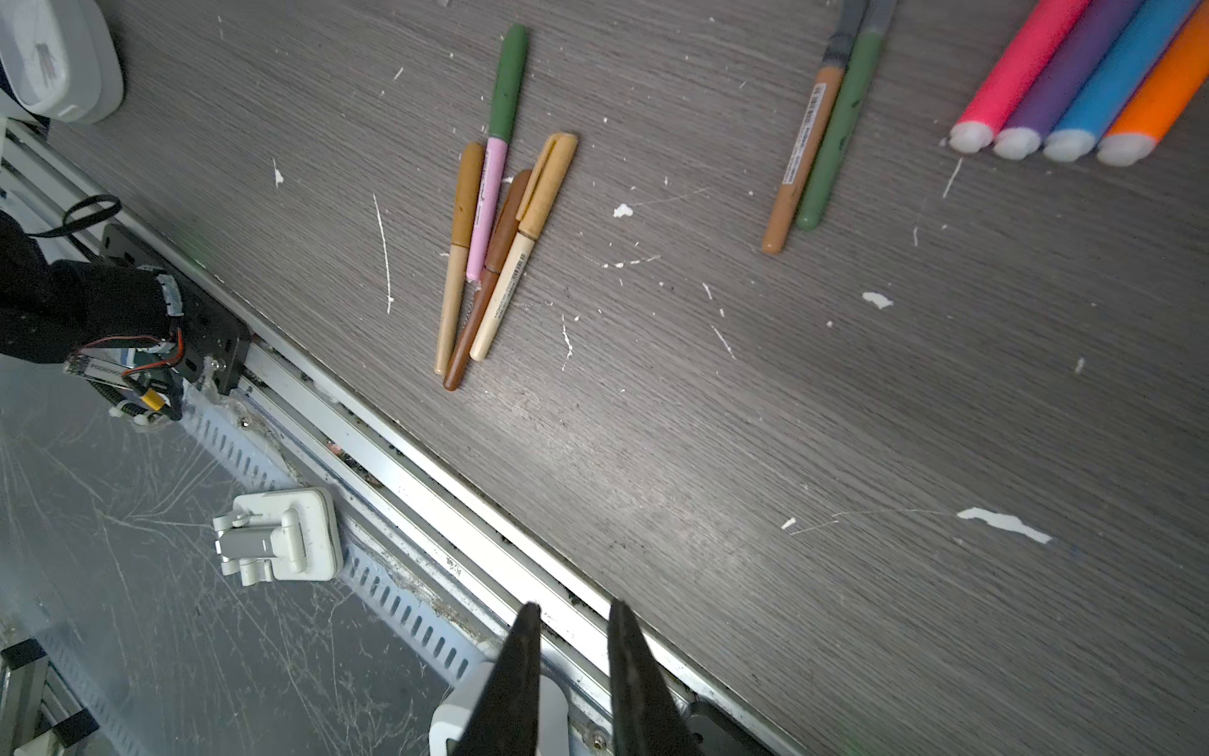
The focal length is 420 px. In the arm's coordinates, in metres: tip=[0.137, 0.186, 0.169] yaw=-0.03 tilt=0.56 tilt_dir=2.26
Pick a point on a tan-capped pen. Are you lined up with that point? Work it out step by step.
Tan-capped pen: pixel (472, 155)
Spot straight below the gripper: (680, 459)
Error right in the image ≈ -0.125 m
Error up in the image ≈ 0.170 m
Image right, in the arm's axes = (cos(yaw), sin(yaw)) = (cos(-0.03), sin(-0.03)) = (1.000, -0.030)
Image up, in the arm's axes = (-sin(yaw), cos(yaw)) = (0.030, 1.000)
Move = error right * image right + error up * image up = -0.125 * (1.000, -0.030) + 0.170 * (0.030, 1.000) = (-0.120, 0.174) m
New position = tip + move = (0.137, 0.186) + (-0.120, 0.174) = (0.017, 0.360) m
Distance to move = sqrt((-0.120)^2 + 0.174^2) = 0.211 m
Lined up (within 0.02 m)? 0.211 >= 0.02, so no
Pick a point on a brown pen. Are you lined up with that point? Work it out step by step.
Brown pen: pixel (505, 229)
Spot straight below the gripper: (680, 459)
Error right in the image ≈ -0.103 m
Error up in the image ≈ 0.127 m
Image right, in the arm's axes = (cos(yaw), sin(yaw)) = (cos(-0.03), sin(-0.03)) = (1.000, -0.030)
Image up, in the arm's axes = (-sin(yaw), cos(yaw)) = (0.030, 1.000)
Move = error right * image right + error up * image up = -0.103 * (1.000, -0.030) + 0.127 * (0.030, 1.000) = (-0.099, 0.130) m
New position = tip + move = (0.137, 0.186) + (-0.099, 0.130) = (0.038, 0.316) m
Distance to move = sqrt((-0.099)^2 + 0.130^2) = 0.163 m
Lined up (within 0.02 m)? 0.163 >= 0.02, so no
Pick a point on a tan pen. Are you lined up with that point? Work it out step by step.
Tan pen: pixel (556, 155)
Spot straight below the gripper: (680, 459)
Error right in the image ≈ -0.069 m
Error up in the image ≈ 0.162 m
Image right, in the arm's axes = (cos(yaw), sin(yaw)) = (cos(-0.03), sin(-0.03)) = (1.000, -0.030)
Image up, in the arm's axes = (-sin(yaw), cos(yaw)) = (0.030, 1.000)
Move = error right * image right + error up * image up = -0.069 * (1.000, -0.030) + 0.162 * (0.030, 1.000) = (-0.064, 0.164) m
New position = tip + move = (0.137, 0.186) + (-0.064, 0.164) = (0.073, 0.350) m
Distance to move = sqrt((-0.064)^2 + 0.164^2) = 0.176 m
Lined up (within 0.02 m)? 0.176 >= 0.02, so no
